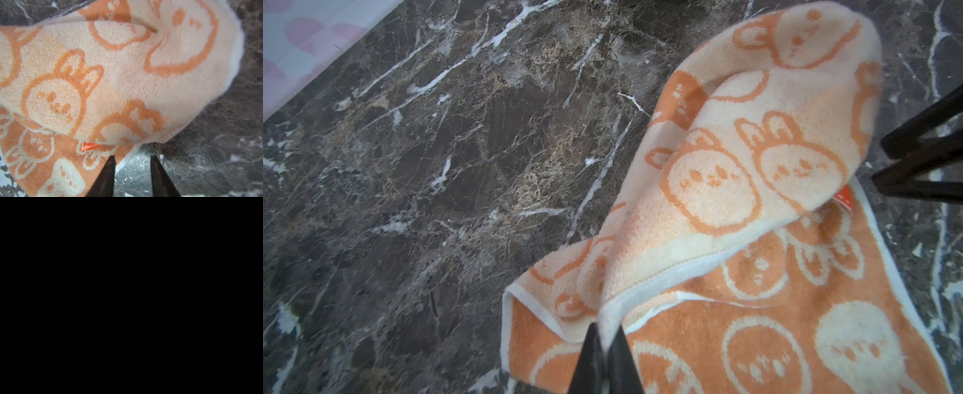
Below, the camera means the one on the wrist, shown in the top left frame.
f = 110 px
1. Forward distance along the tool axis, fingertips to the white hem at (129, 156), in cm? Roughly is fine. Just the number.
2
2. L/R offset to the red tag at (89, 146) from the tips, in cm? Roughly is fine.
4 left
